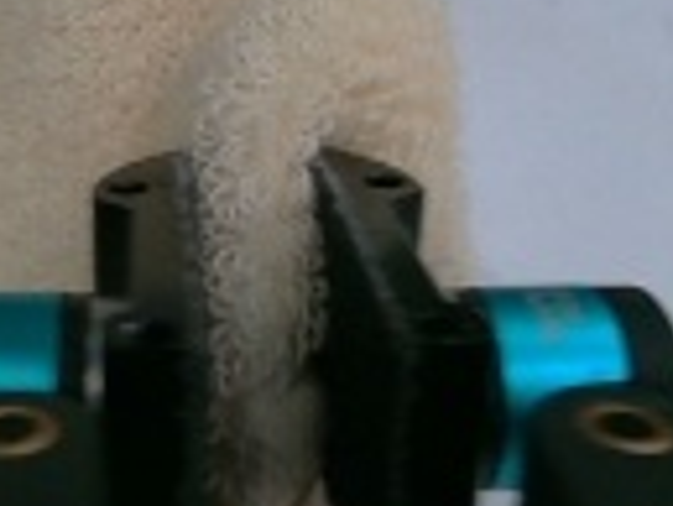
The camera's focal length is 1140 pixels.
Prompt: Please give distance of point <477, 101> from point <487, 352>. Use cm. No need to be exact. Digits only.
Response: 15

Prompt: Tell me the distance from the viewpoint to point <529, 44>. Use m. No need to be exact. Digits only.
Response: 0.24

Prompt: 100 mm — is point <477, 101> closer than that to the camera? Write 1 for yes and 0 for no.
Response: 0

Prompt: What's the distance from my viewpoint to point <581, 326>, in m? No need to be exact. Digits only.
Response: 0.08

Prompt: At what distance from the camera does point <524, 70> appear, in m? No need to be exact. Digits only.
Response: 0.23

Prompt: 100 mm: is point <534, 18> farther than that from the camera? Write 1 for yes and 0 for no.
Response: 1

